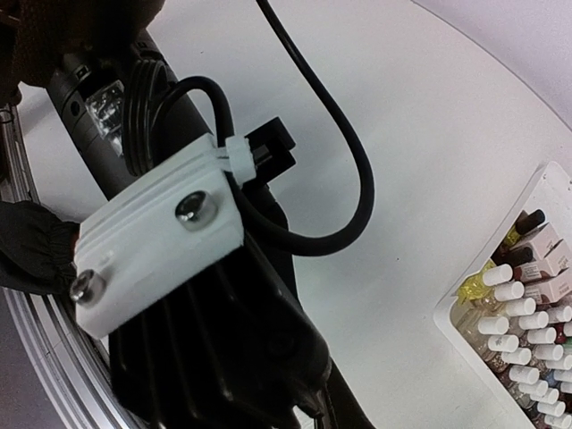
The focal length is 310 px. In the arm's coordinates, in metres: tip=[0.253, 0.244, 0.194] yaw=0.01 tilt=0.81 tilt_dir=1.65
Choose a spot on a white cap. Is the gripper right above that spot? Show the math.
White cap: at (489, 325)
Spot straight below the gripper: (277, 371)
Offset right in the picture ≈ 0.176 m
Offset up in the picture ≈ -0.005 m (measured in the arm's xy plane; from this camera angle, the point appears above the landing spot)
Picture right, in the arm's axes = (cos(yaw), sin(yaw)) = (cos(0.01), sin(0.01)) = (1.000, 0.010)
Picture up, in the arm's axes = (-sin(yaw), cos(yaw)) = (-0.010, 1.000)
Move = offset right * picture right + offset up * picture up = 0.176 * (1.000, 0.010) + (-0.005) * (-0.010, 1.000) = (0.176, -0.003) m
Goal = tip + move = (0.253, 0.244) + (0.176, -0.003) = (0.429, 0.241) m
Length of the move = sqrt(0.176^2 + (-0.003)^2) = 0.176 m
Lined up (within 0.02 m)? 0.176 >= 0.02, so no
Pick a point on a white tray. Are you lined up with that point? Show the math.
White tray: at (547, 192)
Spot straight below the gripper: (277, 371)
Offset right in the picture ≈ 0.348 m
Offset up in the picture ≈ 0.142 m
Picture right, in the arm's axes = (cos(yaw), sin(yaw)) = (cos(0.01), sin(0.01)) = (1.000, 0.010)
Picture up, in the arm's axes = (-sin(yaw), cos(yaw)) = (-0.010, 1.000)
Move = offset right * picture right + offset up * picture up = 0.348 * (1.000, 0.010) + 0.142 * (-0.010, 1.000) = (0.347, 0.145) m
Goal = tip + move = (0.253, 0.244) + (0.347, 0.145) = (0.600, 0.389) m
Length of the move = sqrt(0.347^2 + 0.145^2) = 0.376 m
Lined up (within 0.02 m)? 0.376 >= 0.02, so no
